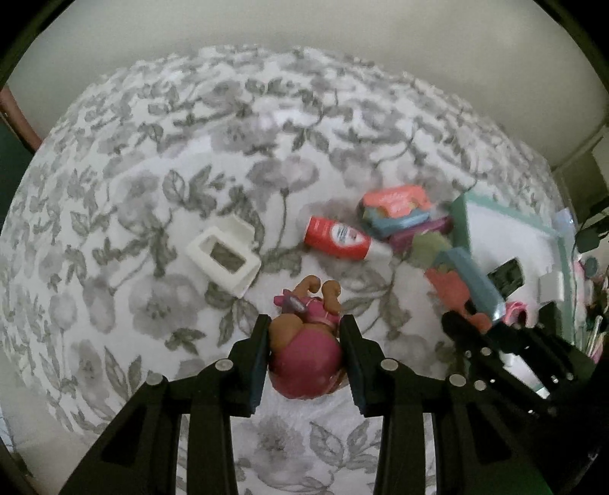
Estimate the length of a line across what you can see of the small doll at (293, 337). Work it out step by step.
Physical size ~ 3.1 cm
Opposite edges: (270, 339), (336, 335)
Size in the image = sqrt((336 - 270)**2 + (339 - 335)**2) = 66 px
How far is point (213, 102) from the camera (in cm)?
24.6
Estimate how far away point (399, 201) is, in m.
0.197
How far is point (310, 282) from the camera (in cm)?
14.4
